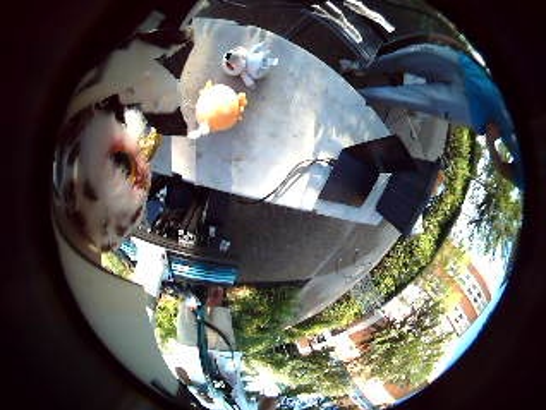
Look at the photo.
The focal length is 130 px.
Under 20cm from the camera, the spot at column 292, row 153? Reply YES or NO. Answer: NO.
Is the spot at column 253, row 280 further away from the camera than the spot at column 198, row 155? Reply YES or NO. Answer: YES.
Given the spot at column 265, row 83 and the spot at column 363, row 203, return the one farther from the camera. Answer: The spot at column 363, row 203.
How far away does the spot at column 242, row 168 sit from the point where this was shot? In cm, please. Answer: 43.3cm.
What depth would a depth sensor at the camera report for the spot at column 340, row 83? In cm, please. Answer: 31.6cm.
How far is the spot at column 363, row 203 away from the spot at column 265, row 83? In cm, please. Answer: 76.0cm.
